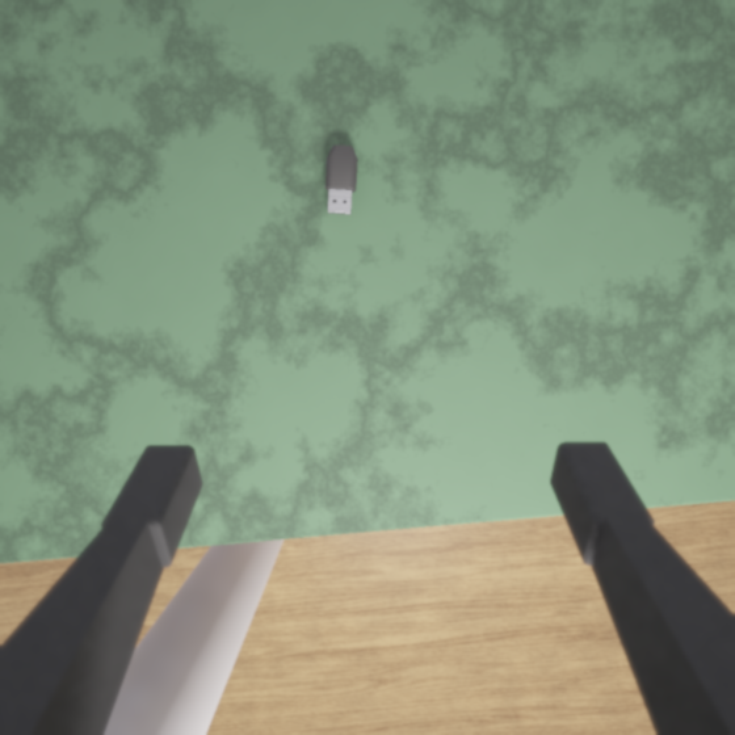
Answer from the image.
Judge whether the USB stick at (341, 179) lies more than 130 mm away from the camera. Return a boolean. True
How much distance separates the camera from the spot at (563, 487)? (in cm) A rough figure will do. Approx. 10 cm.
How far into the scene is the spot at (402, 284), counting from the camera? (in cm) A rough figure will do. Approx. 28 cm.
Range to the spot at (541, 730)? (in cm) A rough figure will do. Approx. 94 cm.
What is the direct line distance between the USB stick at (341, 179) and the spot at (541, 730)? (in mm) Approx. 1061 mm.
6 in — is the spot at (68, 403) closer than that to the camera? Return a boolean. False
